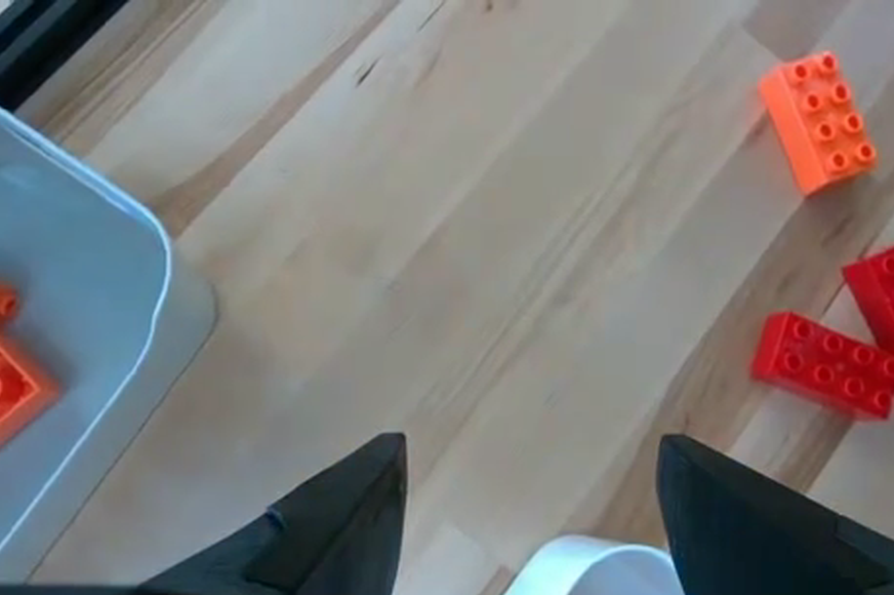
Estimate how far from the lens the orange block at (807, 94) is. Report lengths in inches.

12.3 inches.

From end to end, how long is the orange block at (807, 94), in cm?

6.4 centimeters.

